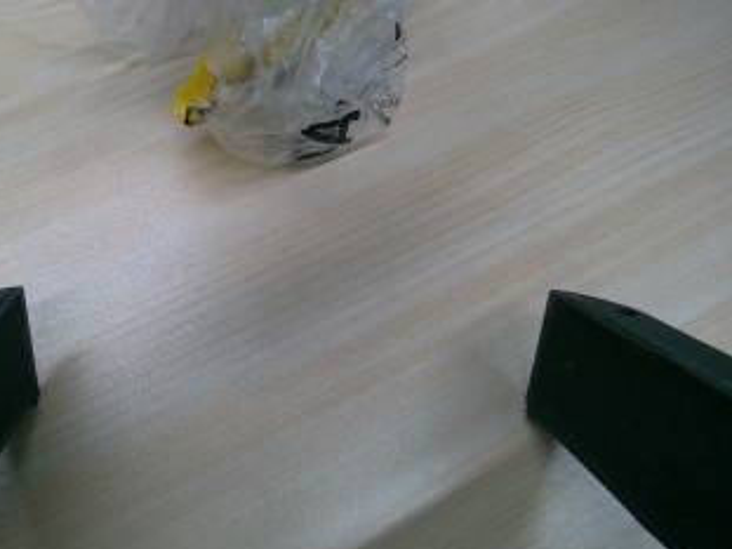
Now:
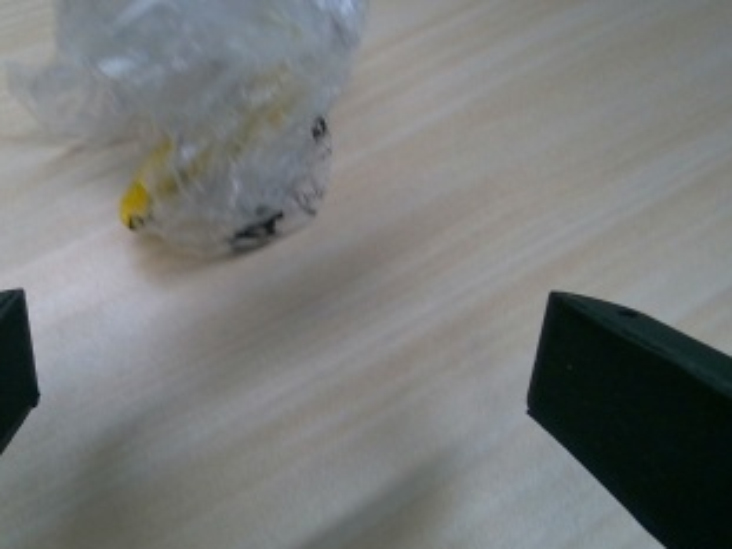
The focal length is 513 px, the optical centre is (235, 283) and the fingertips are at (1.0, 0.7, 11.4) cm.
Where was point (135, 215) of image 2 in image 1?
[195, 107]
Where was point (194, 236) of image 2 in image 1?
[260, 133]
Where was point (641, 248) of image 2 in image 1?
out of view
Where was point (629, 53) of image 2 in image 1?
out of view
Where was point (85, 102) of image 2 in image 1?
[147, 4]
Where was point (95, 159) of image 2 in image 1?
[151, 72]
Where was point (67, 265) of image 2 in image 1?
[110, 174]
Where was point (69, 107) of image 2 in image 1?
[129, 9]
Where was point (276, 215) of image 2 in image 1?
[352, 114]
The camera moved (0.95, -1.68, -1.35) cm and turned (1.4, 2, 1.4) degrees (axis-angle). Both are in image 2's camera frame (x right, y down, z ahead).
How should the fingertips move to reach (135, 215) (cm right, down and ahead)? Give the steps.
Match in image 1: (195, 107)
Lens distortion: small
Without the rotation = (195, 107) rotated by (-1.4, -2, -1.4) degrees = (173, 122)
Shift in y = 122 - 215 = -93 px
Pixels from centre = 122 - 283 = -161 px
Depth = (focal length * move down - pixels from centre * move ahead) / shift = (513 * (-1.68) - (-161) * (-1.35)) / (-93) = (-861.84 - 217.35) / (-93) = -1079.19 / (-93) = 11.6 cm
Right of the camera = (x - centre x) * depth / focal length = (135 - 235) * 11.6 / 513 = -2.3 cm
Down from the camera = (y - centre y) * depth / focal length = (215 - 283) * 11.6 / 513 = -1.5 cm
Offset = (right, down, depth) - fingertips = (-2.3, -1.5, 11.6) - (1.0, 0.7, 11.4) = (-3.3, -2.2, 0.2) cm
Between the fingers? no
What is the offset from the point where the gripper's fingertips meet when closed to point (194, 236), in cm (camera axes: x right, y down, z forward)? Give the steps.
Match in image 1: (260, 133)
Lens distortion: small
Without the rotation = (260, 133) rotated by (-1.4, -2, -1.4) degrees = (238, 146)
Shift in y = 146 - 236 = -90 px
Pixels from centre = 146 - 283 = -137 px
Depth = (focal length * move down - pixels from centre * move ahead) / shift = (513 * (-1.68) - (-137) * (-1.35)) / (-90) = (-861.84 - 184.95) / (-90) = -1046.79 / (-90) = 11.6 cm
Right of the camera = (x - centre x) * depth / focal length = (194 - 235) * 11.6 / 513 = -0.9 cm
Down from the camera = (y - centre y) * depth / focal length = (236 - 283) * 11.6 / 513 = -1.1 cm
Offset = (right, down, depth) - fingertips = (-0.9, -1.1, 11.6) - (1.0, 0.7, 11.4) = (-1.9, -1.8, 0.2) cm
Between the fingers? maybe
